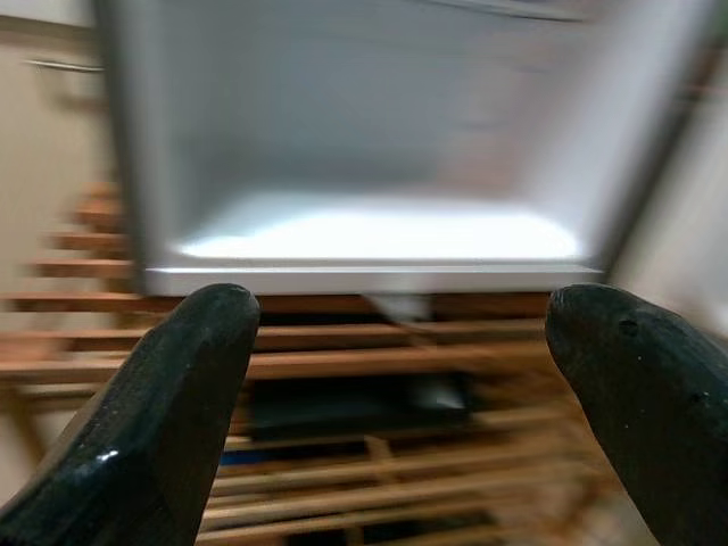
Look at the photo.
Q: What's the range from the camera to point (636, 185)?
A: 0.37 meters from the camera.
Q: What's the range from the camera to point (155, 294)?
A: 0.33 meters from the camera.
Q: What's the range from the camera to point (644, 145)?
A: 0.36 meters from the camera.
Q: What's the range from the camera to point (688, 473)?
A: 0.06 meters from the camera.
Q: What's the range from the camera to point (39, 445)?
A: 0.31 meters from the camera.
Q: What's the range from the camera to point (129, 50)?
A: 0.25 meters from the camera.
